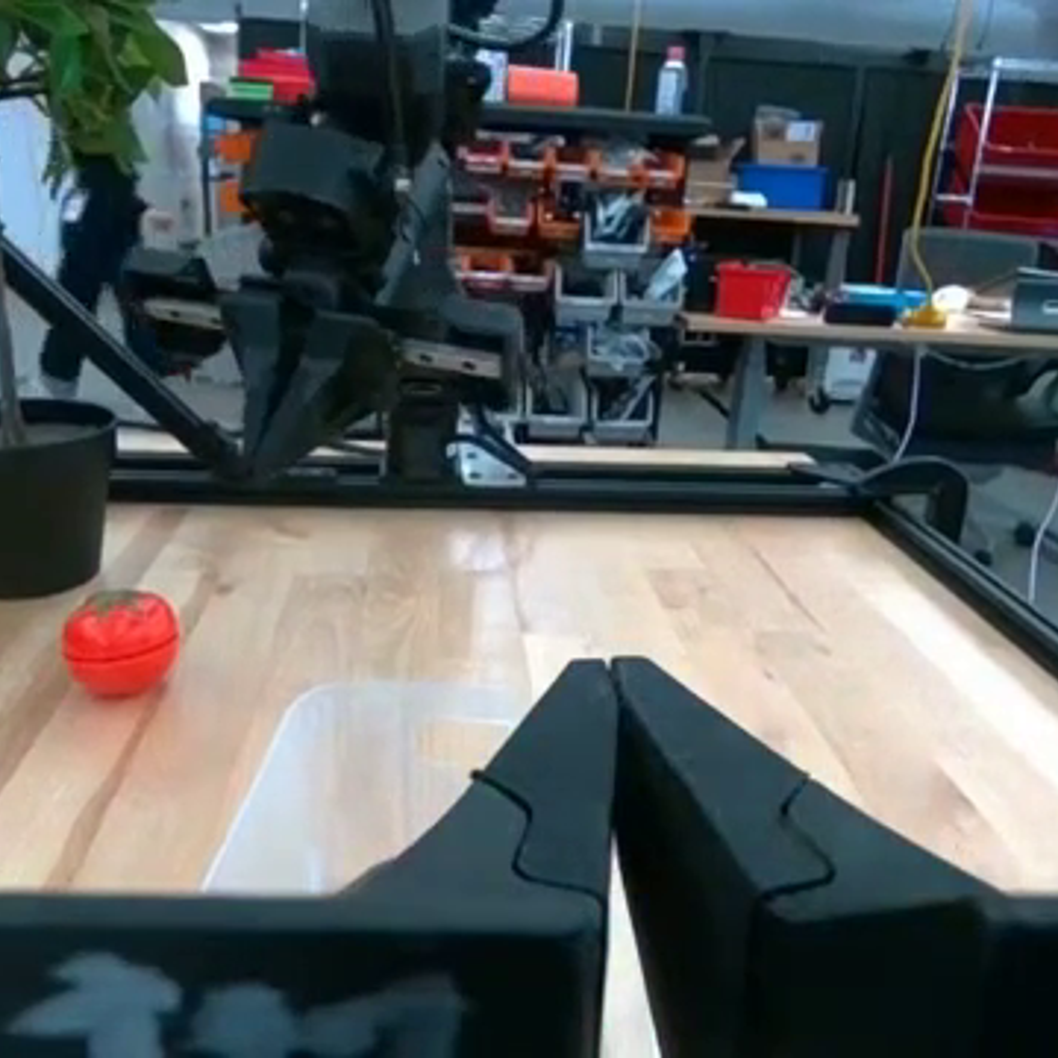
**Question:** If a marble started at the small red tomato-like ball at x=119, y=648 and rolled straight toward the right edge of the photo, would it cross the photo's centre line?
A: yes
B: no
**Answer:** A: yes

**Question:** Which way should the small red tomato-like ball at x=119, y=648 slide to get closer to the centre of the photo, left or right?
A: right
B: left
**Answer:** A: right

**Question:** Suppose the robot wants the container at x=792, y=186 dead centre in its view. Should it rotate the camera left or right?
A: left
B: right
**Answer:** B: right

